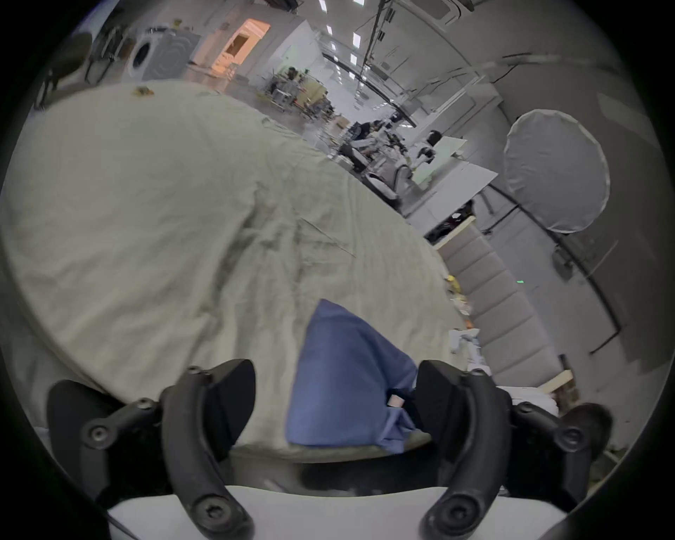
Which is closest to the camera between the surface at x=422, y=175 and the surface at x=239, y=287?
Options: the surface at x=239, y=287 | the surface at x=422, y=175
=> the surface at x=239, y=287
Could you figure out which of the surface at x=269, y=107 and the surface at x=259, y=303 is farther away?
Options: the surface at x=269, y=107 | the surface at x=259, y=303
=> the surface at x=269, y=107
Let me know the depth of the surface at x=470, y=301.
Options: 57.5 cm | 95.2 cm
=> 95.2 cm
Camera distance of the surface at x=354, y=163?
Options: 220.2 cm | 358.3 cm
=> 358.3 cm
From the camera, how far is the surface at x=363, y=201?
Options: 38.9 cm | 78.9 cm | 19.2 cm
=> 78.9 cm
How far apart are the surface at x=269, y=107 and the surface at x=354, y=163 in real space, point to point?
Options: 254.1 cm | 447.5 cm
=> 254.1 cm
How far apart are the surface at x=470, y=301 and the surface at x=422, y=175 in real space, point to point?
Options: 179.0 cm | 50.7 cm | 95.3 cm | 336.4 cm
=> 336.4 cm
